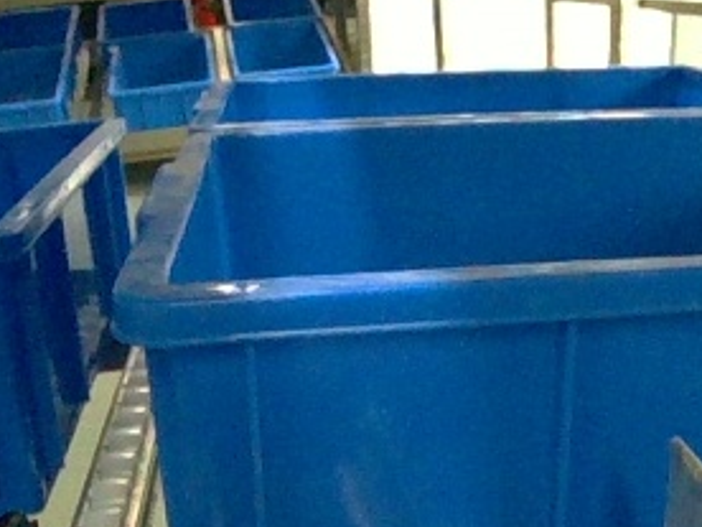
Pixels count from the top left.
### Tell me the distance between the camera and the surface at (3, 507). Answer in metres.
It's roughly 0.582 m from the lens.

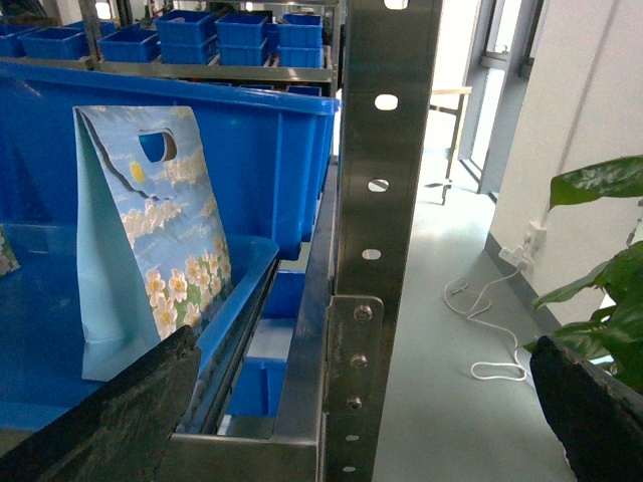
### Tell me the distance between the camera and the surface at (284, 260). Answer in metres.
It's roughly 0.436 m from the lens.

